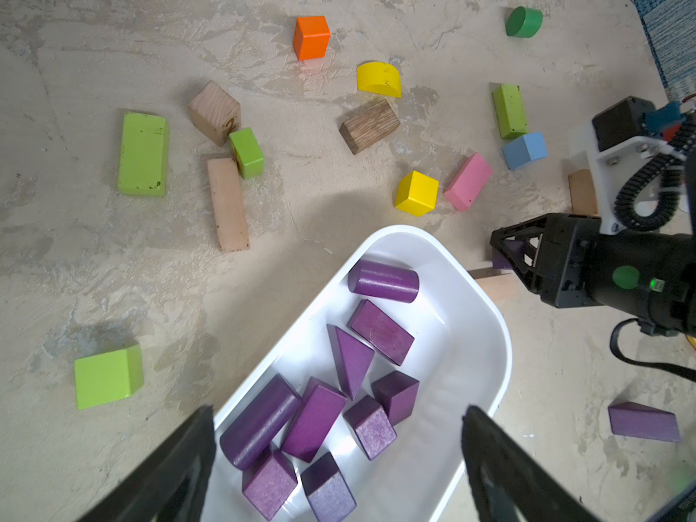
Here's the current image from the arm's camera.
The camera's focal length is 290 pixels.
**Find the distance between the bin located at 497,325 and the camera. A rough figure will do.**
The depth is 25 centimeters.

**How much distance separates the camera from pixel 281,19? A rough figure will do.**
It's roughly 29 centimeters from the lens.

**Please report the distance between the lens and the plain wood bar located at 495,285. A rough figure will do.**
It's roughly 31 centimeters from the lens.

